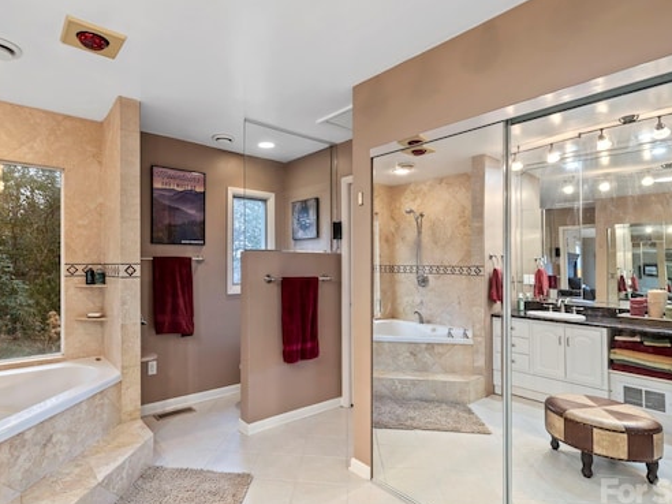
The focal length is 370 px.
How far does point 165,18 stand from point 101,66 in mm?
701

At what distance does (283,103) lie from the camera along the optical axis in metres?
2.79

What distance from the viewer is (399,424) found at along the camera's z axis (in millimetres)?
2618

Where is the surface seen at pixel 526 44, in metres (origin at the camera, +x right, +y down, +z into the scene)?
(0.82, -0.91, 1.75)

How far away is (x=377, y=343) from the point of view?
2477mm

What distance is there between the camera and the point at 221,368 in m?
3.72

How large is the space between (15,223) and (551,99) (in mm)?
3545

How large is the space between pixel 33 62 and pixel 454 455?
3.54m

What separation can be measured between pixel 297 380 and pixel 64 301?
2.04 meters

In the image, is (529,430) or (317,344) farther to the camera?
(317,344)

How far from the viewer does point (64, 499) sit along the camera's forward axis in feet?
5.47

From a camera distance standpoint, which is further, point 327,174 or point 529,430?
point 327,174

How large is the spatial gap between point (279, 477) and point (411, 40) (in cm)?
269

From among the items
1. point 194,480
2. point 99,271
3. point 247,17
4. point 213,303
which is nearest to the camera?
point 247,17

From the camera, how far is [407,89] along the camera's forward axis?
223 centimetres

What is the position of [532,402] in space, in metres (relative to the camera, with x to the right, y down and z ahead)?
(1.00, 0.78, 1.98)

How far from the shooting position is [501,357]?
79.9 inches

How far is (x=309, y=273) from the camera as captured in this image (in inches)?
132

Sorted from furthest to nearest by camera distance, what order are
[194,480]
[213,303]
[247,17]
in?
[213,303] → [194,480] → [247,17]

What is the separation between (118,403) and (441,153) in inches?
107

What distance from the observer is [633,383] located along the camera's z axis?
5.90 feet

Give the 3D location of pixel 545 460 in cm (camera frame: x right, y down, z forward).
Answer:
(106, 108, 196)

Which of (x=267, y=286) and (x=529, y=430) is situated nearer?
(x=529, y=430)
